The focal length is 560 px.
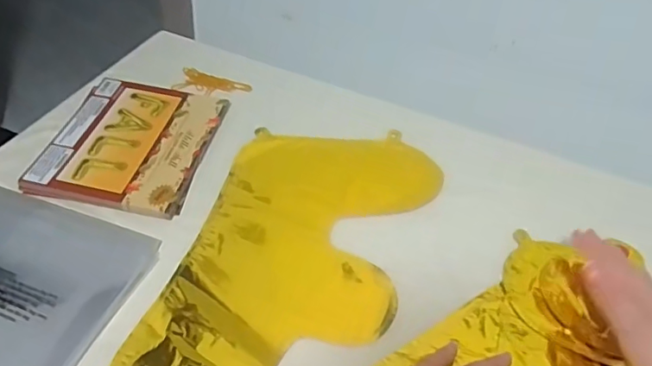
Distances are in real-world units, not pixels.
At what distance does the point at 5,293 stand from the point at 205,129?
0.900ft

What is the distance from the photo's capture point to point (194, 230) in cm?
53.5

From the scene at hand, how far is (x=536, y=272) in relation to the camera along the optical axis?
538 mm

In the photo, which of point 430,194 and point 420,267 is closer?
point 420,267

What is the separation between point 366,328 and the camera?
470mm

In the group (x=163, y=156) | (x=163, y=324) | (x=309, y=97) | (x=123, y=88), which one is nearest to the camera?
(x=163, y=324)

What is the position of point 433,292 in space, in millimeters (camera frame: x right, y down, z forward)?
(99, 102, 528)

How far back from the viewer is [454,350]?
46.6cm

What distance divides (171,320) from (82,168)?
216 mm

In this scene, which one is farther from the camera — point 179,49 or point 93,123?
point 179,49

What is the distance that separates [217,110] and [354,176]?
0.188 meters

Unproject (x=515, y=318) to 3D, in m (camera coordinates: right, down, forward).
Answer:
(0.163, 0.118, 0.499)

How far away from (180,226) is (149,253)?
0.143 feet

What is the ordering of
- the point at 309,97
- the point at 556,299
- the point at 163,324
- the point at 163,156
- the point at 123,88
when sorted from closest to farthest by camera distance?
the point at 163,324 → the point at 556,299 → the point at 163,156 → the point at 123,88 → the point at 309,97

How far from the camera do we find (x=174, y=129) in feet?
2.074

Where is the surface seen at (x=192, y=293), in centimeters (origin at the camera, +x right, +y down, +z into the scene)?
(-11.8, 9.8, 48.0)

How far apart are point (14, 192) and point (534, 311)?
1.693ft

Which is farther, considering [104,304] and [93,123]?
[93,123]

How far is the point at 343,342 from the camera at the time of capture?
0.460 m

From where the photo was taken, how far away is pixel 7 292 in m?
0.460

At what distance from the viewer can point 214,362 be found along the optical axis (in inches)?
17.25

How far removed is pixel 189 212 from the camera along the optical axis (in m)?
0.549

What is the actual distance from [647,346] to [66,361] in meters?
0.438
